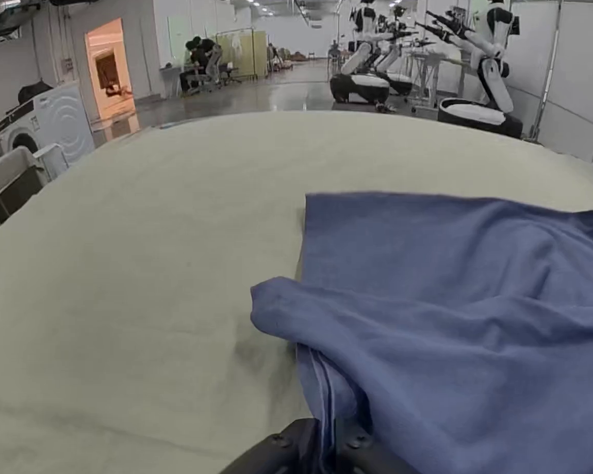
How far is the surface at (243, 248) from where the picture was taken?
about 28.5 centimeters
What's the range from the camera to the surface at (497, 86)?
about 187.5 centimeters
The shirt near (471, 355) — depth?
about 15.5 centimeters
